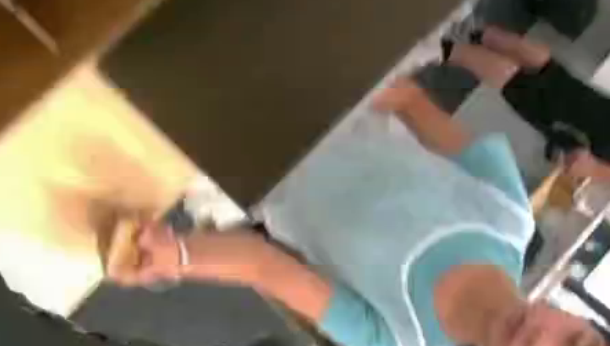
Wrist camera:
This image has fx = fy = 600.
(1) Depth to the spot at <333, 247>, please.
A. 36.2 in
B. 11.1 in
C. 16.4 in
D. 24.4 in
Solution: A
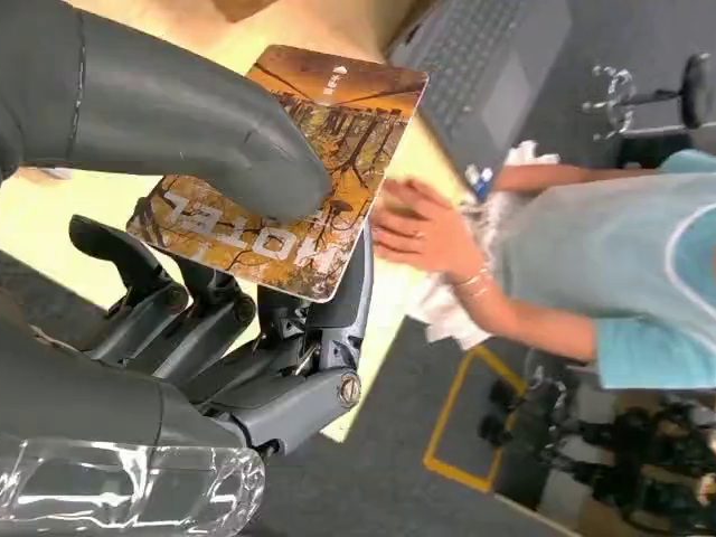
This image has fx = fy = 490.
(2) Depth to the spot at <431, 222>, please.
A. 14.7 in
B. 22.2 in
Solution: B
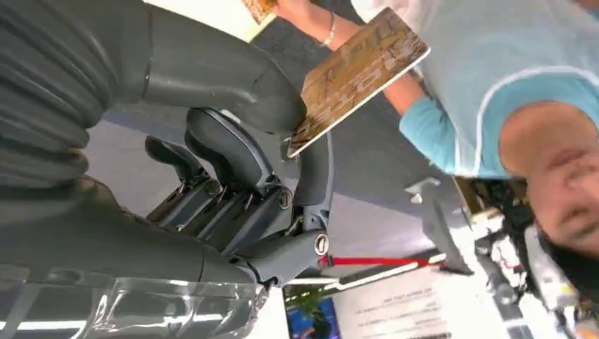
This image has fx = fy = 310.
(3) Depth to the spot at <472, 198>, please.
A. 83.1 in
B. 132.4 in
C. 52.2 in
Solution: A
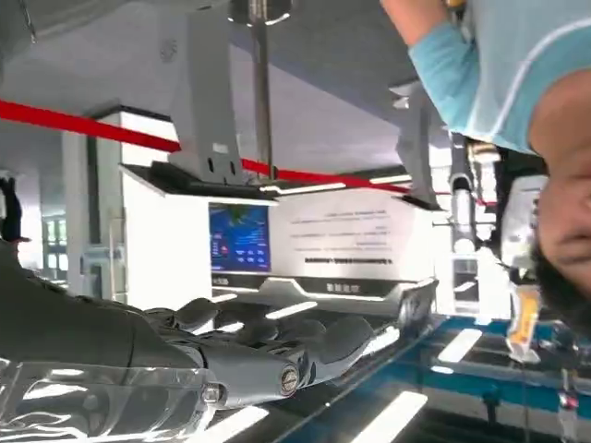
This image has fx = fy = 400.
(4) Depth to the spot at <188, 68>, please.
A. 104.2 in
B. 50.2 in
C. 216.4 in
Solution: B
